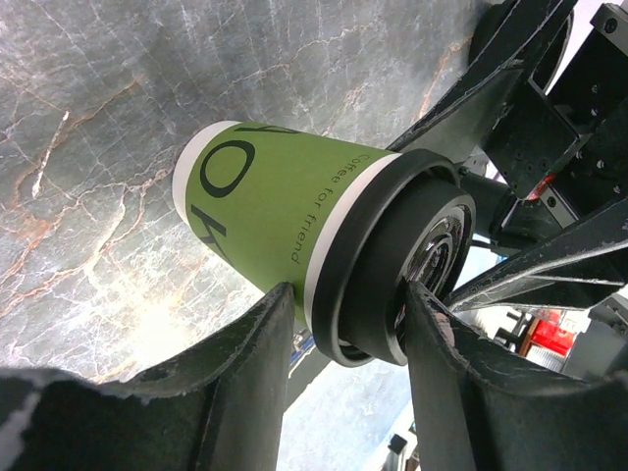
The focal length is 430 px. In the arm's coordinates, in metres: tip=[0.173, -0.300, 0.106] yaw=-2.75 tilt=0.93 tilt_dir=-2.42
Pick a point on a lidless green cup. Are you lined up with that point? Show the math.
Lidless green cup: pixel (286, 191)
Spot straight below the gripper: (183, 202)
Offset right in the picture ~ 0.003 m
Offset up in the picture ~ 0.027 m
Picture right, in the arm's axes = (cos(yaw), sin(yaw)) = (cos(-2.75), sin(-2.75)) = (-0.924, -0.382)
Picture up, in the arm's axes = (-sin(yaw), cos(yaw)) = (0.382, -0.924)
Move = offset right * picture right + offset up * picture up = 0.003 * (-0.924, -0.382) + 0.027 * (0.382, -0.924) = (0.008, -0.026) m
New position = tip + move = (0.173, -0.300) + (0.008, -0.026) = (0.181, -0.326) m
Length of the move = sqrt(0.008**2 + (-0.026)**2) = 0.027 m
Lined up (within 0.02 m)? 0.027 >= 0.02, so no
